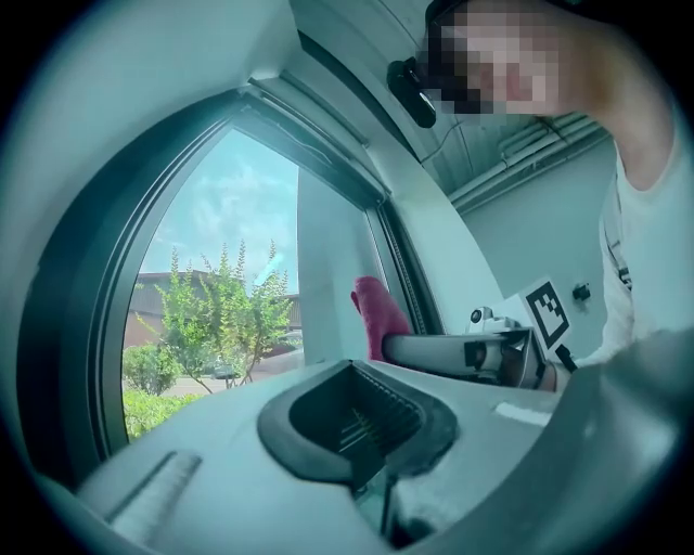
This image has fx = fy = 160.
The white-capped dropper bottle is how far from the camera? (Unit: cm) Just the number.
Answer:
No white-capped dropper bottle in this image
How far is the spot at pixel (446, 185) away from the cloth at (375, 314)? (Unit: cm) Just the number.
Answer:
237.9
